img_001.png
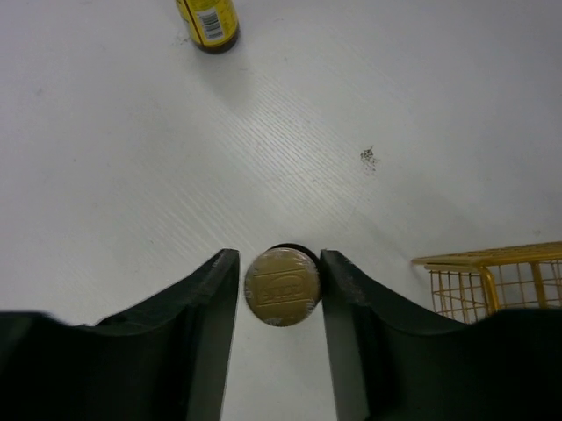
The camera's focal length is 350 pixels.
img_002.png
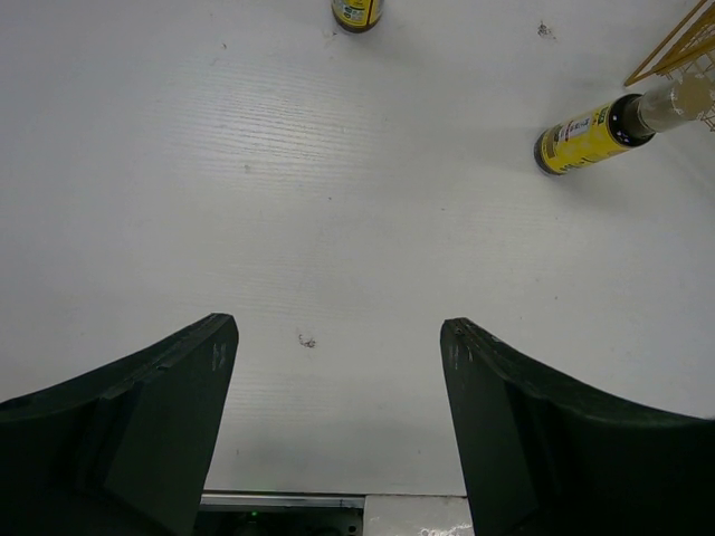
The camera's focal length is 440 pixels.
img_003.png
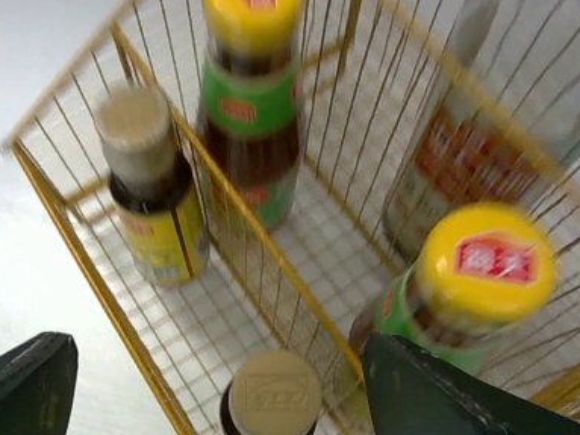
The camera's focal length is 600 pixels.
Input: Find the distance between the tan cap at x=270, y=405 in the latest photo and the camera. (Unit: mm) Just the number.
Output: 174
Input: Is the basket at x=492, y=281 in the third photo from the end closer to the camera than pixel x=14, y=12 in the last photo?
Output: Yep.
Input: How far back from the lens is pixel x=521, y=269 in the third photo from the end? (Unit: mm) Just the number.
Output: 257
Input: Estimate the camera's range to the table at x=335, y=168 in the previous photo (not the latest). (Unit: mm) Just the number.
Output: 384
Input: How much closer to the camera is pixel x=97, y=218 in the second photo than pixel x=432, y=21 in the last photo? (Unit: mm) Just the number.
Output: 90
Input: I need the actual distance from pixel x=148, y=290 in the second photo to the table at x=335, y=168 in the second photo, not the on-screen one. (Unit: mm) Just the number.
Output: 194
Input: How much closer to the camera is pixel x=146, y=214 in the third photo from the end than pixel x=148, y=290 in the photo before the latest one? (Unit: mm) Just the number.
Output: 88
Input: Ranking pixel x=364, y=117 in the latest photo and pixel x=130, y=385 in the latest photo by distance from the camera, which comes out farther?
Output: pixel x=364, y=117 in the latest photo
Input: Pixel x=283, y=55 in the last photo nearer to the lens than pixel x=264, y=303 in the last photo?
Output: Yep.
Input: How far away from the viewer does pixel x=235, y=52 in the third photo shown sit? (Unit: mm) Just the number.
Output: 203
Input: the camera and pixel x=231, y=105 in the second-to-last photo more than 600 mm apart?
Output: Nope.
